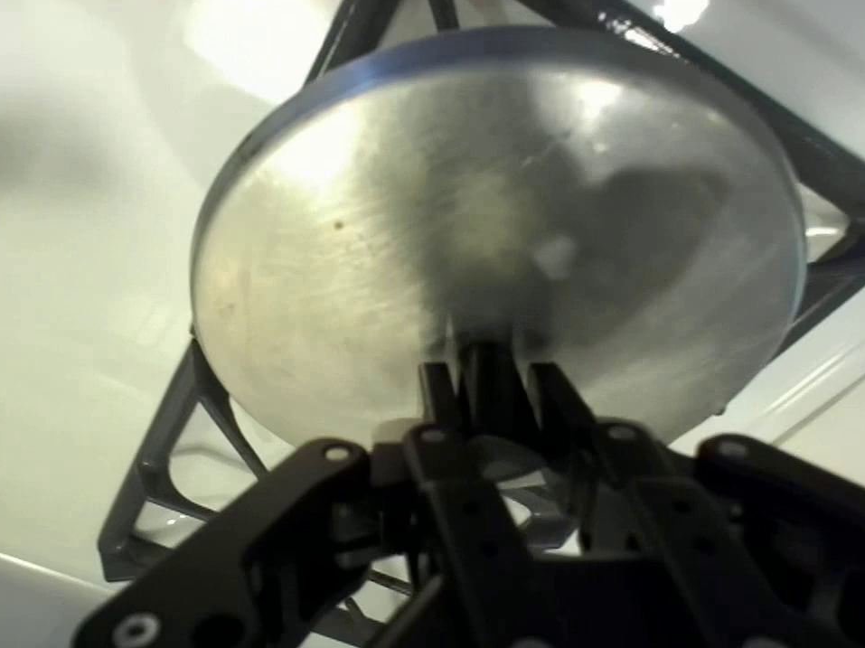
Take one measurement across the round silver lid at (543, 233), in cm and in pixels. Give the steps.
Physical size ~ 13.4 cm
Endpoints: (194, 239), (803, 230)
Apparent size = sqrt((803 - 194)**2 + (239 - 230)**2) = 609 px
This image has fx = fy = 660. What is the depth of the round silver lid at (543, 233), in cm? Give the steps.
Distance = focal length * physical size / apparent size = 660 * 13.4 / 609 = 14.5 cm
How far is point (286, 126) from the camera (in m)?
0.133
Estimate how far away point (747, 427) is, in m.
0.357
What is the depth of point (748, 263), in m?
0.147
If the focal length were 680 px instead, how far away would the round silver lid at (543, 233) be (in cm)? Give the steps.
Distance = focal length * physical size / apparent size = 680 * 13.4 / 609 = 15.0 cm
